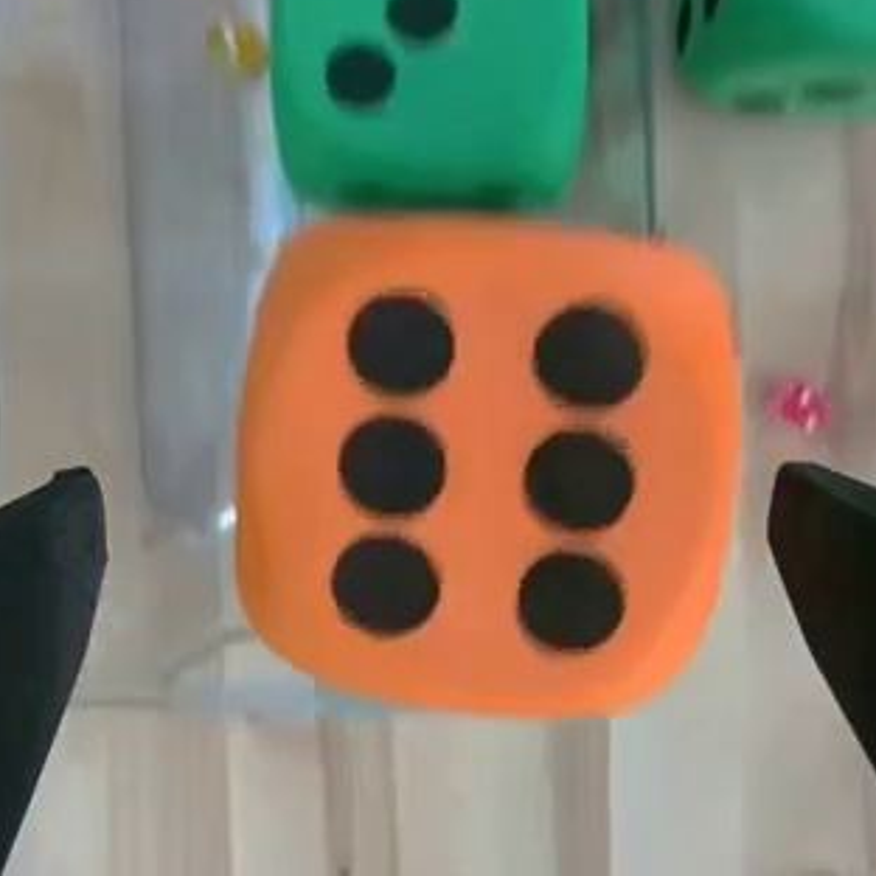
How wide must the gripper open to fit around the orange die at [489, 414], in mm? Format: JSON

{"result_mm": 79}

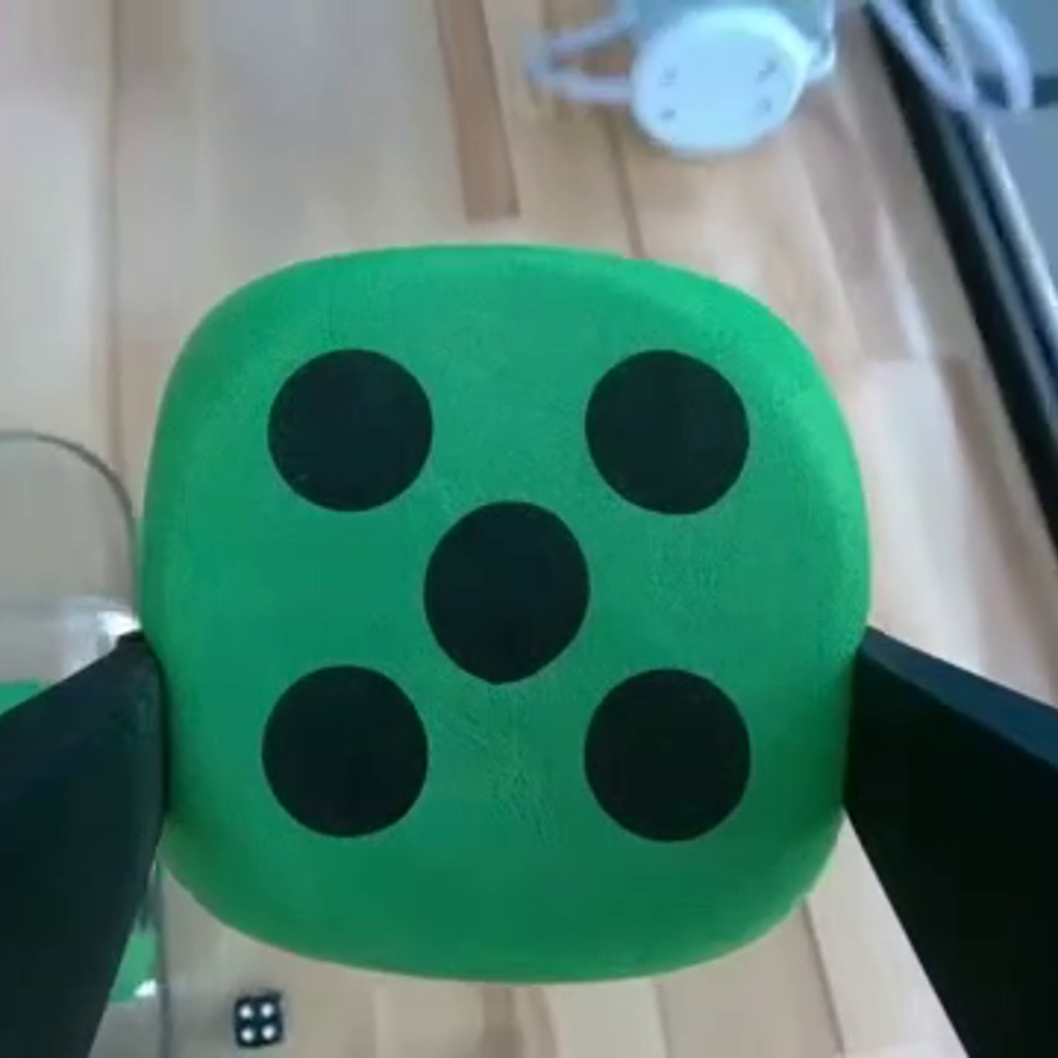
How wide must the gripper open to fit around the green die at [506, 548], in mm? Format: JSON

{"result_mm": 74}

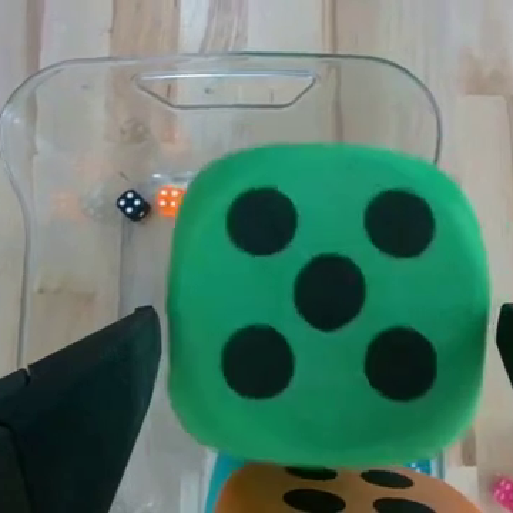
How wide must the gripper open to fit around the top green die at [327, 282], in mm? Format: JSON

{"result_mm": 75}

